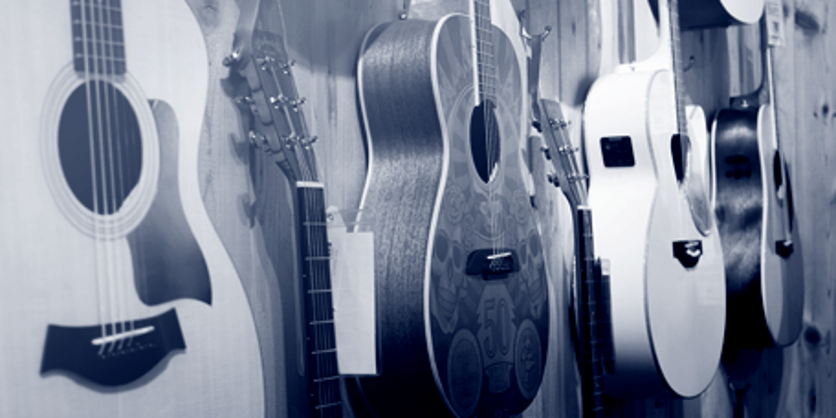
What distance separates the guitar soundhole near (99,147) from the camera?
1.22 metres

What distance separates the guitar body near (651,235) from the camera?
1.89 metres

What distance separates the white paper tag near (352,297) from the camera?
1.44 metres

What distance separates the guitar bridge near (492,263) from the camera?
1.58 metres

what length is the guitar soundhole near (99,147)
0.12 metres

